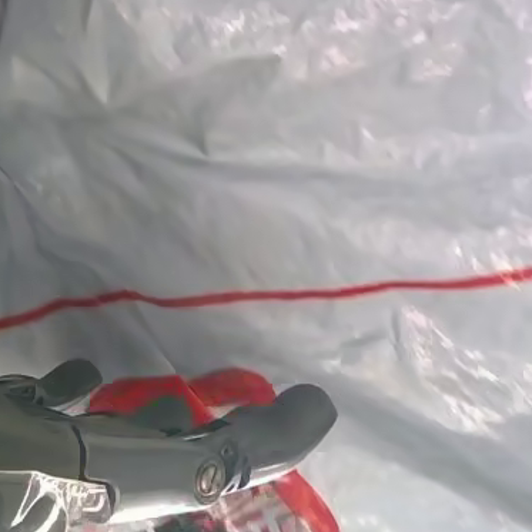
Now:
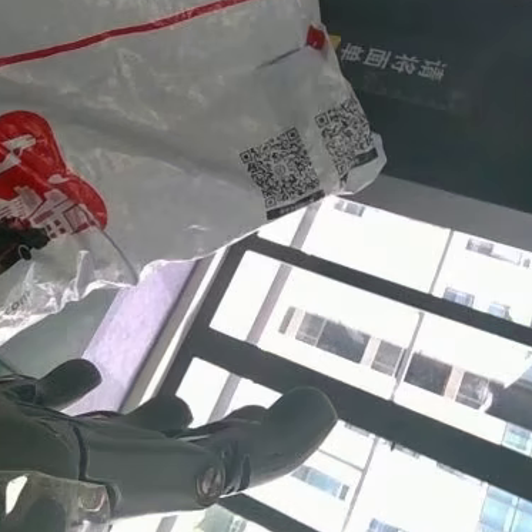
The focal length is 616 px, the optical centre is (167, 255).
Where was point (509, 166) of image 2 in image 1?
out of view
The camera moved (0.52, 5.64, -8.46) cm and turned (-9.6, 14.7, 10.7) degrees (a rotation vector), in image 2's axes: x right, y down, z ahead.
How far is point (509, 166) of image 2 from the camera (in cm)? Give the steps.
Same point in image 1: out of view, so can't triangulate
Depth ≈ 28.7 cm
